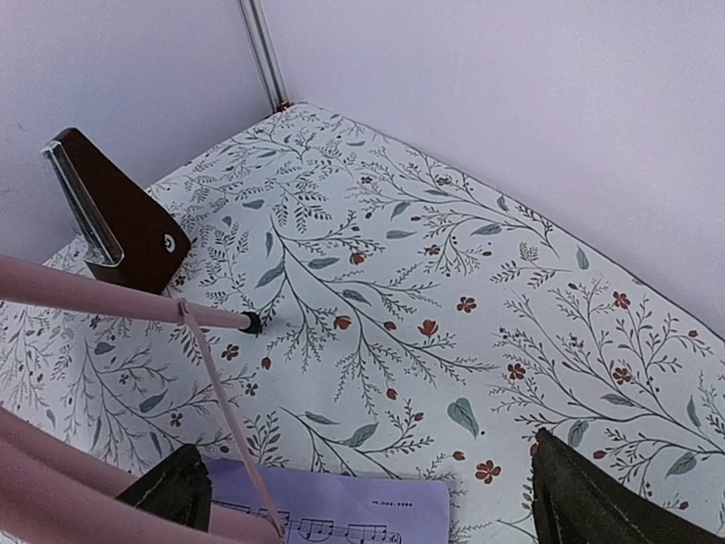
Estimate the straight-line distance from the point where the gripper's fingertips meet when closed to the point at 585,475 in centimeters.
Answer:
5.5

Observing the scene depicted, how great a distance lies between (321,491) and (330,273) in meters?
0.201

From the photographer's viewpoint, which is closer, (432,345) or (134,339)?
(432,345)

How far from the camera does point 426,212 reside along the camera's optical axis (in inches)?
16.02

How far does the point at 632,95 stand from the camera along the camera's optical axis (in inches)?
9.04

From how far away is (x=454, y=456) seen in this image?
242mm

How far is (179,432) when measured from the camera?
28.2 centimetres

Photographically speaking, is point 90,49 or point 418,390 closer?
point 418,390

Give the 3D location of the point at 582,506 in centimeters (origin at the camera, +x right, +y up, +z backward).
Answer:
(4.9, -5.3, -6.6)

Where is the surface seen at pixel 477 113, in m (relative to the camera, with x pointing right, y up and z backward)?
(0.120, 0.166, -0.378)

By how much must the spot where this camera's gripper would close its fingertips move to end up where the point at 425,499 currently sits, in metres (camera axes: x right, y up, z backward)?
(0.039, -0.101, -0.132)

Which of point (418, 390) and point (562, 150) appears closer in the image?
point (418, 390)

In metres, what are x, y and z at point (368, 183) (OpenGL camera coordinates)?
(0.005, 0.104, -0.457)

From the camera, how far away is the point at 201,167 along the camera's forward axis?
1.860 ft

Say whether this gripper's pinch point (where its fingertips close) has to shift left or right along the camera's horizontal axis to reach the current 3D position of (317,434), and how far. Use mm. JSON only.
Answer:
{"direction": "left", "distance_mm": 36}

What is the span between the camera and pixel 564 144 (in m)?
0.313

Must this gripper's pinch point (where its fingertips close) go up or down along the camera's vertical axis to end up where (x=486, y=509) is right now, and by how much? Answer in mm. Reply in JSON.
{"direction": "down", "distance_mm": 106}

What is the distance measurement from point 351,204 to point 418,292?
149 millimetres

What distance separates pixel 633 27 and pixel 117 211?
479 millimetres

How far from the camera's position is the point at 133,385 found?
31.7 cm

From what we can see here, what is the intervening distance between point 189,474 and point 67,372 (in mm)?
391

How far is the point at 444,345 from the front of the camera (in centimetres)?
30.2

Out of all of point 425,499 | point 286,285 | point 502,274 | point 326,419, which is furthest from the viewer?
point 286,285

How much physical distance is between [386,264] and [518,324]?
135mm

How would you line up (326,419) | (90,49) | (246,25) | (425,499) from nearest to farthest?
(425,499), (326,419), (90,49), (246,25)

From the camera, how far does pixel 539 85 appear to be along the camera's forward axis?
29.5cm

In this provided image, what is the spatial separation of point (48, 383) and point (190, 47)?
56.2 centimetres
